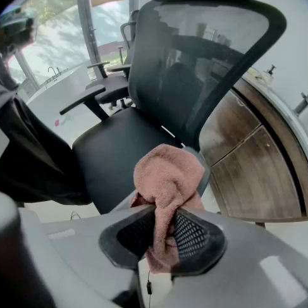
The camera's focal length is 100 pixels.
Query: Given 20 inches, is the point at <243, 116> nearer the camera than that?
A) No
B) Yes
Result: B)
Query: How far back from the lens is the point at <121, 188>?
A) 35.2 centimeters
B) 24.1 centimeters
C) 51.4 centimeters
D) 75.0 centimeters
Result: A)
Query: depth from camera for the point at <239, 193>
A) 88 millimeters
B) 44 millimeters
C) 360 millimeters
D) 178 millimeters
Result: C)
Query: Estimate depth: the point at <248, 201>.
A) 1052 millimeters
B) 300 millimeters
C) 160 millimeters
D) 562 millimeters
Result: B)
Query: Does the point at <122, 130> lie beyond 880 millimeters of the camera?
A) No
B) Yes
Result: A)
